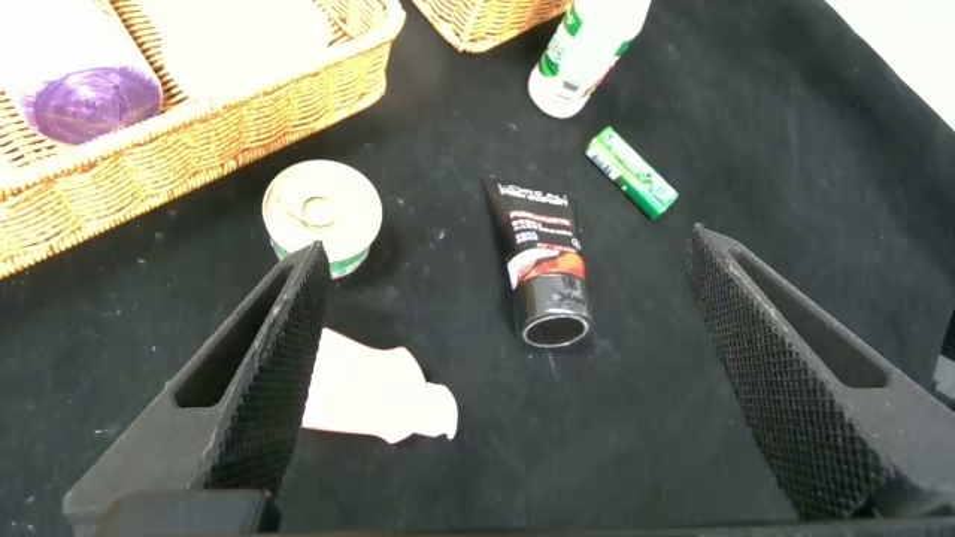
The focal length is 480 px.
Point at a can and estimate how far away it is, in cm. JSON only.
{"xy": [320, 202], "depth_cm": 27.6}
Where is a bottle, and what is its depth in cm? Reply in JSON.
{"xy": [602, 23], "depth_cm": 32.8}
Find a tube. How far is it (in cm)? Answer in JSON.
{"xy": [531, 211], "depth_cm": 33.5}
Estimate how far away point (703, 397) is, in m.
0.34
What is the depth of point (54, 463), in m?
0.22
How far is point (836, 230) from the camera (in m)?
0.46
